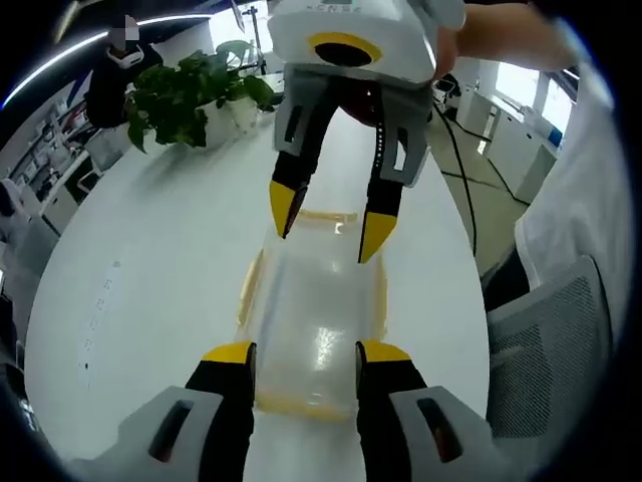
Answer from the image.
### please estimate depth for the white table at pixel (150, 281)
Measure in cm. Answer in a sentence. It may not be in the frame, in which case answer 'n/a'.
The distance between the lens and the white table at pixel (150, 281) is 25.5cm.

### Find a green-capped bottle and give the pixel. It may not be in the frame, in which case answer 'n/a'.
n/a

